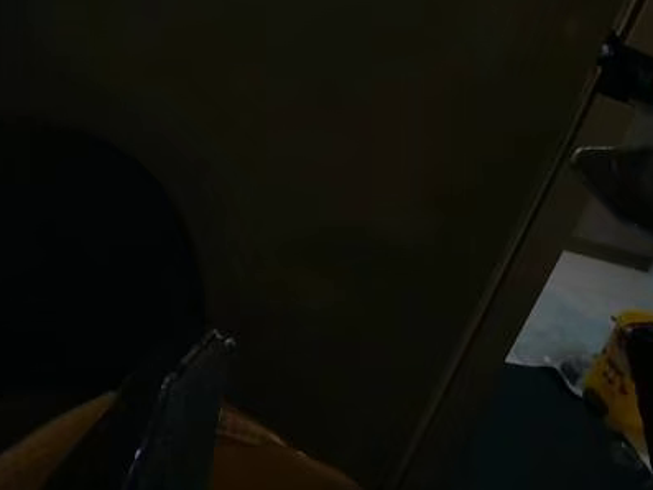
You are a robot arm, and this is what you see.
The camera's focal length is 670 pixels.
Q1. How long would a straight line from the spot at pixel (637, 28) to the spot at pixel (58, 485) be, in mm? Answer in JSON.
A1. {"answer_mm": 594}

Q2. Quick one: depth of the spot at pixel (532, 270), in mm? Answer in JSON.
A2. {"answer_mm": 644}

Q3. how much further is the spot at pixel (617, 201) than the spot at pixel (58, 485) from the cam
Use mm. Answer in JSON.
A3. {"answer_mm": 86}

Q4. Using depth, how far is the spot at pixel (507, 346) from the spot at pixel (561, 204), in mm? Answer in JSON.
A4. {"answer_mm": 161}

